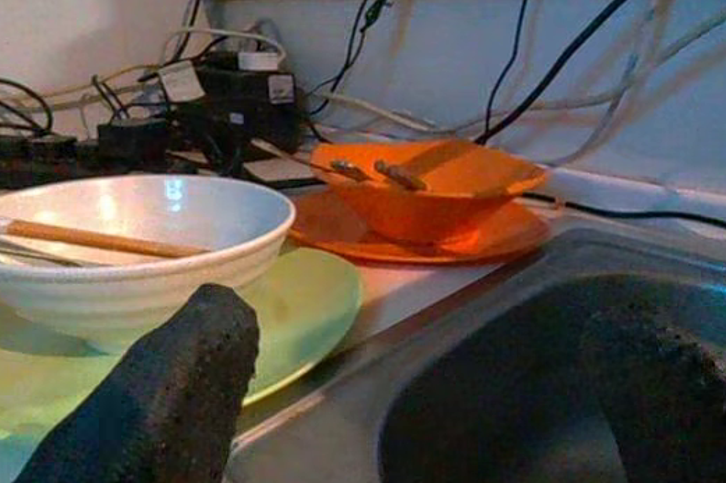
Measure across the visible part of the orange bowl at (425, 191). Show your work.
True size ≈ 13.7 cm
Edges: (337, 195), (529, 188)
Apparent size = √((529 − 337)² + (195 − 188)²) = 192 px
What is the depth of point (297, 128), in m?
0.725
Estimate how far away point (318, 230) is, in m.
0.447
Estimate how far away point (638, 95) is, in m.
0.471
